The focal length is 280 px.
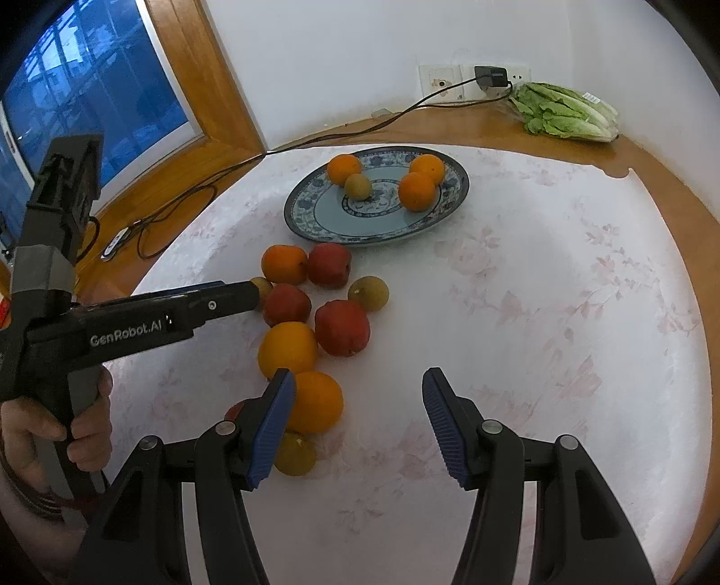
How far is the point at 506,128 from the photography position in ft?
1.100

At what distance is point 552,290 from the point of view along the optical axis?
15.5cm

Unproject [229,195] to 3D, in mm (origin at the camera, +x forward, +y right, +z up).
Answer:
(362, -197, 161)

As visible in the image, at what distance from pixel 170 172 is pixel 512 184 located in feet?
2.019

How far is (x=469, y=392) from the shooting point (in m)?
0.136

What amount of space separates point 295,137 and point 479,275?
1.557 feet

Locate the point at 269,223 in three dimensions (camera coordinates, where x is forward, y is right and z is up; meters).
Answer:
(0.279, -0.098, 0.086)

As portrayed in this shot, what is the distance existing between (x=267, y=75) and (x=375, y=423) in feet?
1.813

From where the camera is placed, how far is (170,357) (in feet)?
0.654

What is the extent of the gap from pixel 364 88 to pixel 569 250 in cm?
46.6

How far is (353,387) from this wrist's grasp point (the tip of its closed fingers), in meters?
0.028

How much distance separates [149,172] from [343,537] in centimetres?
70.4

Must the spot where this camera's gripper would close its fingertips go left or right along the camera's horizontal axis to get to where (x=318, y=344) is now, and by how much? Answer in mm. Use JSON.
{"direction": "left", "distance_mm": 26}

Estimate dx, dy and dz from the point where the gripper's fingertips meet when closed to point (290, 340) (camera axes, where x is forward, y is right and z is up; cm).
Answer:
(2.0, -4.0, 1.6)

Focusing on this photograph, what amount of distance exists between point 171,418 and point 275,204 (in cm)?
25.2

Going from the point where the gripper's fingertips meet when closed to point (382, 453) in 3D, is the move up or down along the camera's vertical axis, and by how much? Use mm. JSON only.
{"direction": "down", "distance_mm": 41}

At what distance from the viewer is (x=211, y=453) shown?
6.0 cm

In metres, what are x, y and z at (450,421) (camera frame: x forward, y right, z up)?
(0.080, 0.029, -0.038)

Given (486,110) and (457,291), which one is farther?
(486,110)

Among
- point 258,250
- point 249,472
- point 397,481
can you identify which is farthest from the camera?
point 258,250

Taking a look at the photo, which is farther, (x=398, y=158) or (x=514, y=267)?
(x=398, y=158)

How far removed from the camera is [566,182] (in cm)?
21.7

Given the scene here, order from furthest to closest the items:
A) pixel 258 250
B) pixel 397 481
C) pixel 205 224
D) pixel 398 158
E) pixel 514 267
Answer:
pixel 205 224, pixel 398 158, pixel 258 250, pixel 514 267, pixel 397 481

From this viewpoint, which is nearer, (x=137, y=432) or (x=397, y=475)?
(x=397, y=475)

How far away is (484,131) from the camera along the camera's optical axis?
336 millimetres

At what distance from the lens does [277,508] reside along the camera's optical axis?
0.117 meters

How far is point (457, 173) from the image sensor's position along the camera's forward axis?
0.232m
